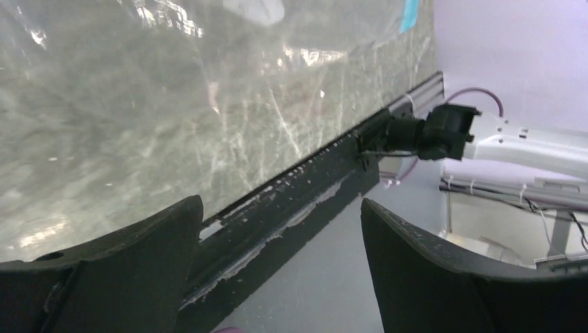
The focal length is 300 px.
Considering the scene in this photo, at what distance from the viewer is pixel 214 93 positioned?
1.043 feet

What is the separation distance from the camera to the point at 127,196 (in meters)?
0.270

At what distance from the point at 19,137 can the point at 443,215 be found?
3.096 feet

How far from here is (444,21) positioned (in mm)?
671

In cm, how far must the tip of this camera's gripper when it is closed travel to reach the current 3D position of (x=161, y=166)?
18.6

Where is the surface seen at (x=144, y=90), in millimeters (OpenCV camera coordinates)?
(-134, -70, 269)

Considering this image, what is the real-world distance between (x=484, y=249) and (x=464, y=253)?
2.816 ft

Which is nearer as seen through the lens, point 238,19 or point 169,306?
point 169,306

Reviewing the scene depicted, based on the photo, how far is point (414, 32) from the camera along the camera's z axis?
0.610 metres

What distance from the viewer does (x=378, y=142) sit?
0.543 m

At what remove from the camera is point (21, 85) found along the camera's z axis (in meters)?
0.211

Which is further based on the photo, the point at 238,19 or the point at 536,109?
the point at 536,109

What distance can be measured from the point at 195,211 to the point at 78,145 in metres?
0.168

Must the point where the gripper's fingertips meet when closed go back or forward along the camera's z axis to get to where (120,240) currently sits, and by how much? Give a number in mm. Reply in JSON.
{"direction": "back", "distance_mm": 61}

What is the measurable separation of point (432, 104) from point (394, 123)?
0.771ft

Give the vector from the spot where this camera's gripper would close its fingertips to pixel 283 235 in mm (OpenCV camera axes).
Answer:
(-7, 74, 260)

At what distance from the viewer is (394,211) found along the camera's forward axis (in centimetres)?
64.8

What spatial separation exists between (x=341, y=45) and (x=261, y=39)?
15.6 cm

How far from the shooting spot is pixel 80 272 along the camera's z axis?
6.4 cm

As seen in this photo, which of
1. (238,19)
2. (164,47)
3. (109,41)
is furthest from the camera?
(238,19)

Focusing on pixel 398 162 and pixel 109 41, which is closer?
pixel 109 41

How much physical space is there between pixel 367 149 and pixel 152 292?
1.536 ft

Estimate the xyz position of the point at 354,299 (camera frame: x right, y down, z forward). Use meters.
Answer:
(0.119, 0.253, 0.577)

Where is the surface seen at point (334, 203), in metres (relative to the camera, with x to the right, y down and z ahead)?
(0.067, 0.057, 0.484)

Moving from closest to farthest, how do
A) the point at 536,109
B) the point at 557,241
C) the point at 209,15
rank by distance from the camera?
the point at 209,15, the point at 536,109, the point at 557,241

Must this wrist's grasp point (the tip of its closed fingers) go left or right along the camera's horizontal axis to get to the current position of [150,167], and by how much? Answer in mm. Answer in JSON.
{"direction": "left", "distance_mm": 129}

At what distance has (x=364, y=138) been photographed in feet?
1.681
